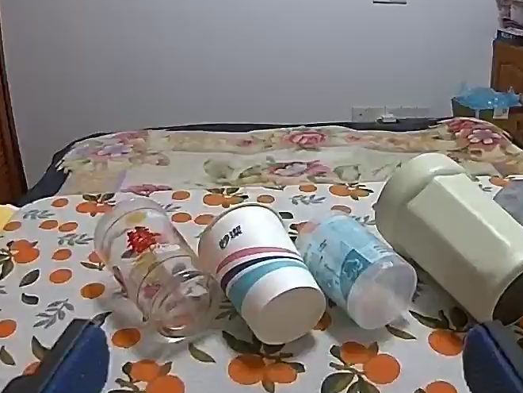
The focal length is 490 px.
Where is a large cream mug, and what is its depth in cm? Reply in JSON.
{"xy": [467, 248], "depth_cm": 31.6}
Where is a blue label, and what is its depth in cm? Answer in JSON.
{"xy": [356, 270], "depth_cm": 31.5}
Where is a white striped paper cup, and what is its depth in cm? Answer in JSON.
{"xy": [262, 272], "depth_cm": 30.4}
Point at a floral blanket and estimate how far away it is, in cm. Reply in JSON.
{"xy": [292, 153], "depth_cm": 139.9}
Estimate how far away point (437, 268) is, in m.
0.338
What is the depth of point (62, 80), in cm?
213.2
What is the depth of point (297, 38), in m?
2.221
